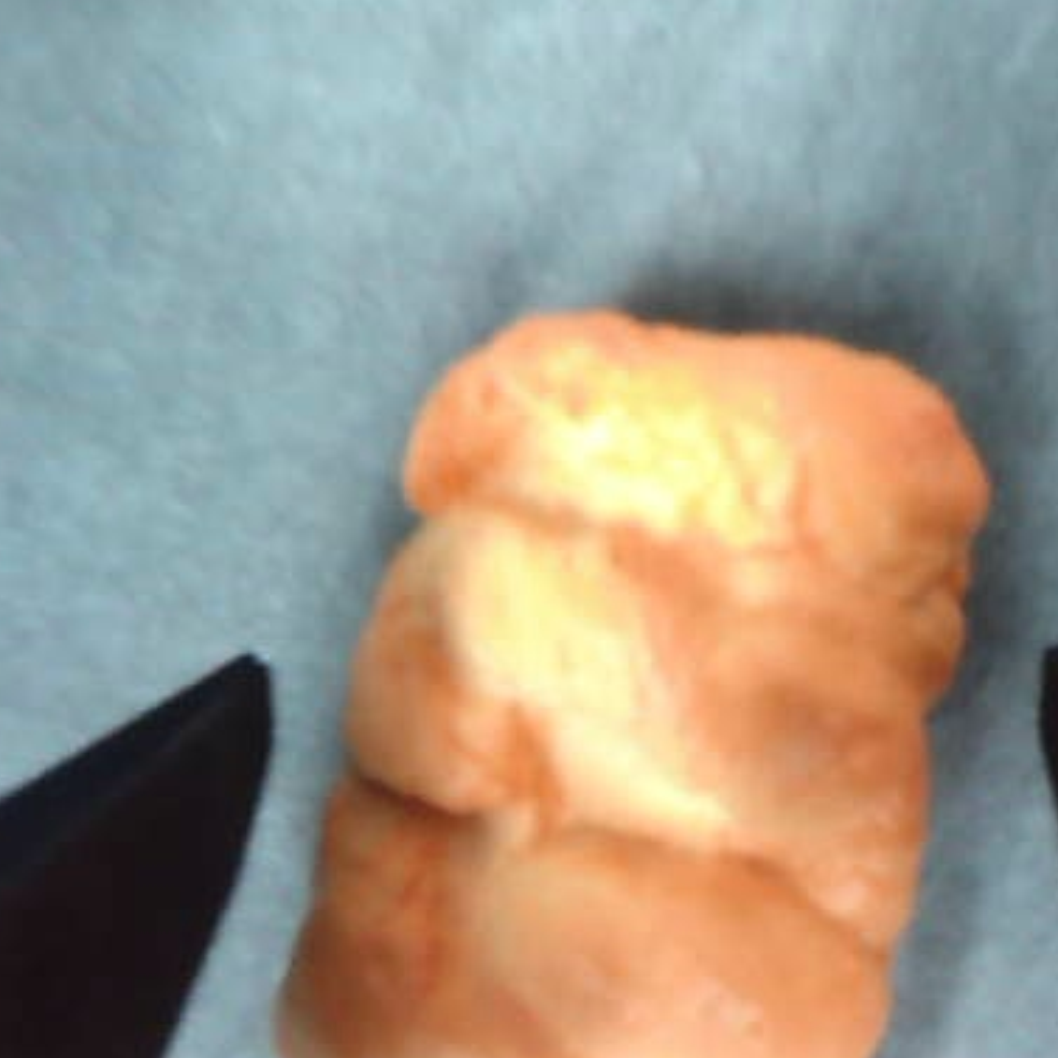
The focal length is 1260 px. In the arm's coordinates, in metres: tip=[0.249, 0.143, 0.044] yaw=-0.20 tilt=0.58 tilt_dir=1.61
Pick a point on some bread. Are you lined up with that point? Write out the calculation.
Bread: at (644, 731)
Where the gripper would land: (661, 692)
Error right in the image ≈ 0.000 m
Error up in the image ≈ -0.002 m
Image right, in the arm's axes = (cos(yaw), sin(yaw)) = (cos(-0.20), sin(-0.20)) = (0.980, -0.199)
Image up, in the arm's axes = (-sin(yaw), cos(yaw)) = (0.199, 0.980)
Move = error right × image right + error up × image up = 0.000 × (0.980, -0.199) + (-0.002) × (0.199, 0.980) = (0.000, -0.002) m
Target = tip + move = (0.249, 0.143) + (0.000, -0.002) = (0.249, 0.141) m
Distance to move = √(0.000² + (-0.002)²) = 0.002 m
Lined up (within 0.02 m)? 0.002 < 0.02, so yes
